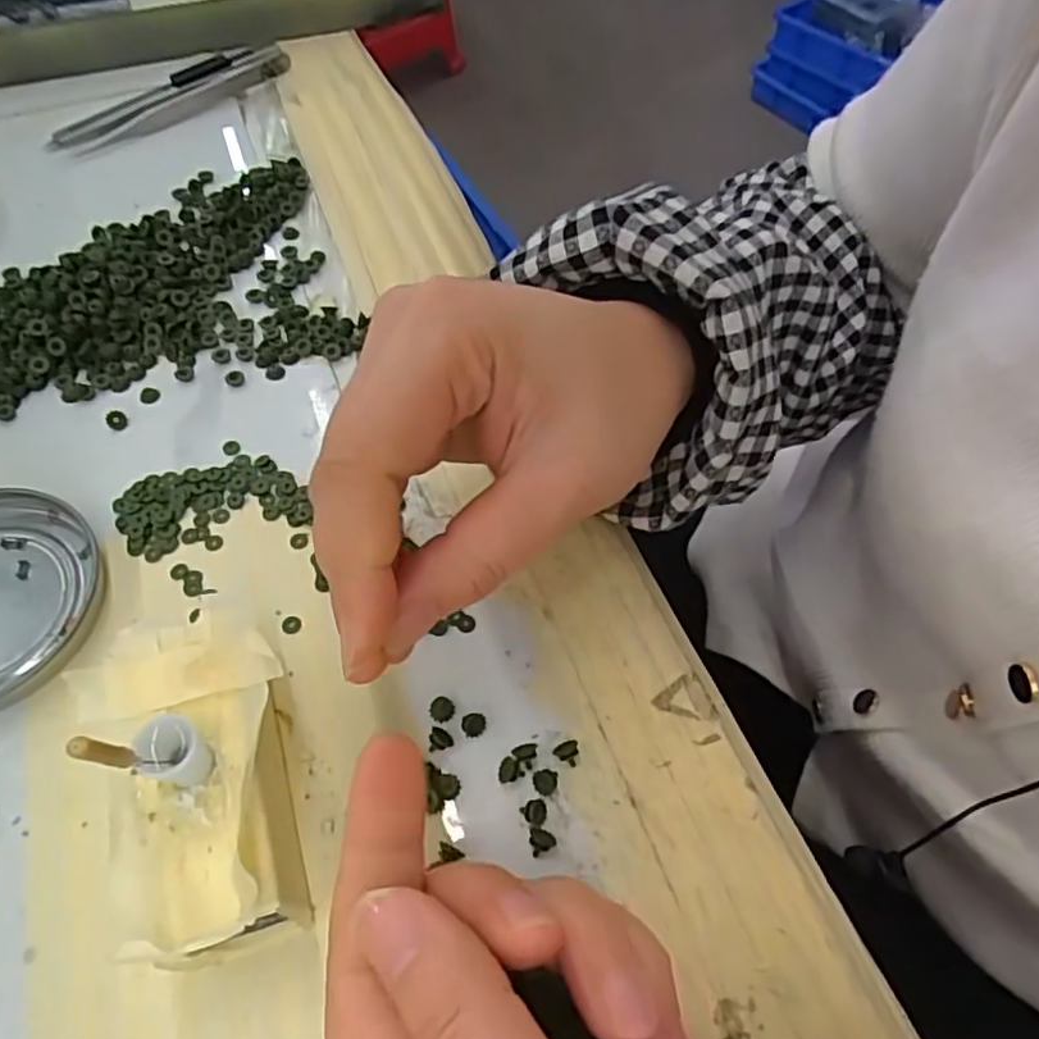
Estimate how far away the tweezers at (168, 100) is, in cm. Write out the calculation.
Edges: (47, 147), (284, 50)
True size parallel to the image plane ≈ 13.3 cm
Size in the image = sqrt((284 - 47)^2 + (147 - 50)^2) = 256 px
Focal length ≈ 730 px
Depth = focal length * true size / size in the image = 730 * 13.3 / 256 = 37.9 cm
